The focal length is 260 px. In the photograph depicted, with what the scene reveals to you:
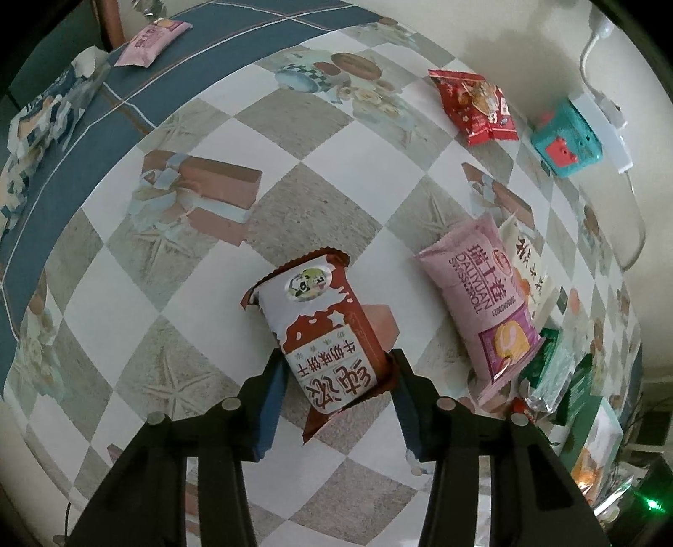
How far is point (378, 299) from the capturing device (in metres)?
0.146

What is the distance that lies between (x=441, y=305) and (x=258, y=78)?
228 mm

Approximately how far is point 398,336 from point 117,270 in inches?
6.94

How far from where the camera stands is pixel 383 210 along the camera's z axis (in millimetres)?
156

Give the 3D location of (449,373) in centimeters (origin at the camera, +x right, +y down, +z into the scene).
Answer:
(7.3, 5.4, 14.9)

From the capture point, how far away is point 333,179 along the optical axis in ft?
0.498

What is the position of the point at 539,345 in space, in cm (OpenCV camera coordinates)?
(14.1, 3.9, 13.5)

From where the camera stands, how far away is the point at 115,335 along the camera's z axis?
0.110 meters

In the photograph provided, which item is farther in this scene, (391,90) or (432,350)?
(391,90)

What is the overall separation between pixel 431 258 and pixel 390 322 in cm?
4.3

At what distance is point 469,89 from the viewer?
158 mm

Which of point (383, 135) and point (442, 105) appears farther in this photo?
point (442, 105)

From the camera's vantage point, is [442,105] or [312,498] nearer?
[312,498]

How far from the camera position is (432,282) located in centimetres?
15.5

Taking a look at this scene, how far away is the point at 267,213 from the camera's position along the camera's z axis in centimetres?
14.0

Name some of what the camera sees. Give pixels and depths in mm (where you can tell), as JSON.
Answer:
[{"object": "red packet", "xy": [475, 104], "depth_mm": 159}, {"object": "pink Swiss roll packet", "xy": [483, 303], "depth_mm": 125}, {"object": "teal toy box", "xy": [568, 142]}, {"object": "brown-and-white biscuit packet", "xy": [319, 320], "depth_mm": 106}]

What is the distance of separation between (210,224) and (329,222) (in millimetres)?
70

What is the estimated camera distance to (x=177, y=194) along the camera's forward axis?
0.130 metres
